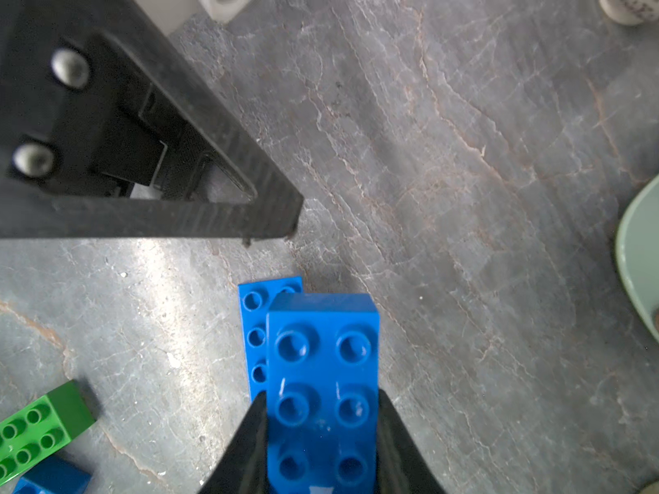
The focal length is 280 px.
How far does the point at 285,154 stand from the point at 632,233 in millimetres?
228

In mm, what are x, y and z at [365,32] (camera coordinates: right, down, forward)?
(25, -142, 198)

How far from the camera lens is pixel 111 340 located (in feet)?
0.60

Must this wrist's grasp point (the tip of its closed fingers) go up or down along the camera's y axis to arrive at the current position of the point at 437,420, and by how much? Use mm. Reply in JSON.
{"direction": "down", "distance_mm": 63}

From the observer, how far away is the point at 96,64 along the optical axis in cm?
6.6

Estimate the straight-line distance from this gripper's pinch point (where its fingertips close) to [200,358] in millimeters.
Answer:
127

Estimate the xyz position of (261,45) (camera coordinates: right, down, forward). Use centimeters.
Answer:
(-4.8, -13.2, 19.3)

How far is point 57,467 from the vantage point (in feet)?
0.57

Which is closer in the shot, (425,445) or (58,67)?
(58,67)

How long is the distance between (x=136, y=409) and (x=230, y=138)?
0.647 ft

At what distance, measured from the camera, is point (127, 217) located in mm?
70

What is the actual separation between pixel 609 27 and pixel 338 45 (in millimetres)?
200

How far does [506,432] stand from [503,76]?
237mm

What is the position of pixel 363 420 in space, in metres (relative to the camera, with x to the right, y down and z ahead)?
(0.009, 0.044, 0.076)

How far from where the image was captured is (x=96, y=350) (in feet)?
0.60

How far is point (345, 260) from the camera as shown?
7.66 inches

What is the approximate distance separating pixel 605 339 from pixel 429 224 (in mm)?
149

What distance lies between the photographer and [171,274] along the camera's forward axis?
0.613 feet

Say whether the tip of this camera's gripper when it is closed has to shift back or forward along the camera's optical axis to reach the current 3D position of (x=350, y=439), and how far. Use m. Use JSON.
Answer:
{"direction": "back", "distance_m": 0.018}

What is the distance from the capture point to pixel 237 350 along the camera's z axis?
0.618 feet

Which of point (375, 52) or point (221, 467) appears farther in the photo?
point (375, 52)

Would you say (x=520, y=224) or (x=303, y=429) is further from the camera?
(x=520, y=224)

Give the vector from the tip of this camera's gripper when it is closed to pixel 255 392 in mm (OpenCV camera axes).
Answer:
(-38, 23, 54)

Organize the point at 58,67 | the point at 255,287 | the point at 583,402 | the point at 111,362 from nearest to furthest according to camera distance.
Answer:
the point at 58,67
the point at 255,287
the point at 111,362
the point at 583,402

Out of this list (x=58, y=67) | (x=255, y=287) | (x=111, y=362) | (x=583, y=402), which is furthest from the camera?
(x=583, y=402)

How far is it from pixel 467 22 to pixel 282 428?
26.0 cm

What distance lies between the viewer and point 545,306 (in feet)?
0.67
